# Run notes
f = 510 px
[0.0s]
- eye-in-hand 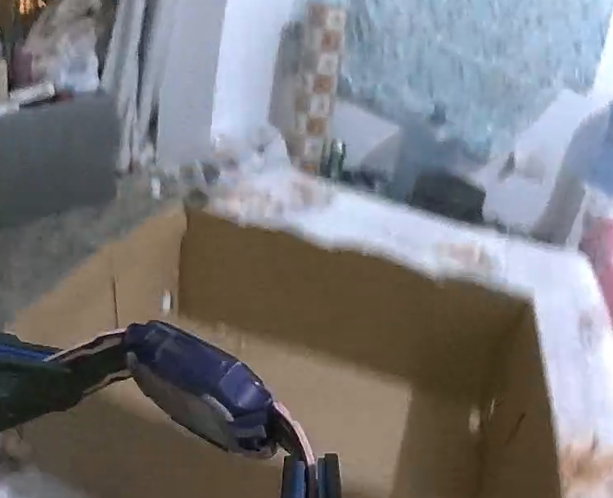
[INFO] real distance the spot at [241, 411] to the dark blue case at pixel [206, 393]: 10 millimeters
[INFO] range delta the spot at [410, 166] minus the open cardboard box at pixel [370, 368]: 1756 millimeters
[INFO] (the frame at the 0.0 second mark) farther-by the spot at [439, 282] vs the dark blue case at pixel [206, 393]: 253 millimeters
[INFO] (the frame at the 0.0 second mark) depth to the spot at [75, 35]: 1713 millimeters
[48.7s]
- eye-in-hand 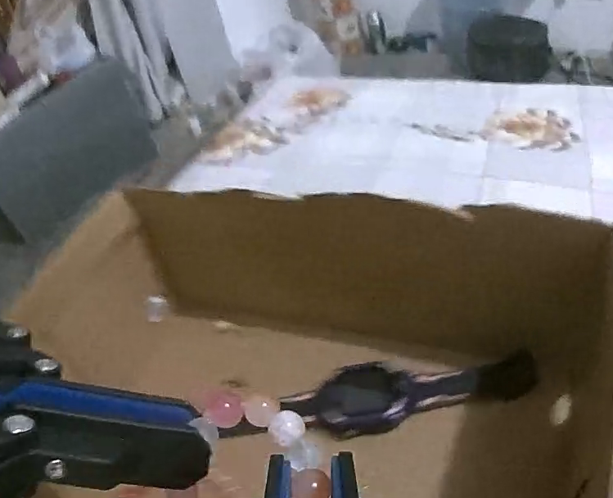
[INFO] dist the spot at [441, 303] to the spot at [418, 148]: 255 millimeters
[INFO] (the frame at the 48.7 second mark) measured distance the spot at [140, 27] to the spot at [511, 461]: 1887 millimeters
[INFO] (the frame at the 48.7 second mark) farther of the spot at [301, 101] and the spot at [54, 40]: the spot at [54, 40]
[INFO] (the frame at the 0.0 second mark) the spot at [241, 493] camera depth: 222 millimeters
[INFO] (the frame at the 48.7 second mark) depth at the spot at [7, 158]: 1312 millimeters
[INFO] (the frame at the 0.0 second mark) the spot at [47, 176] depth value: 1527 millimeters
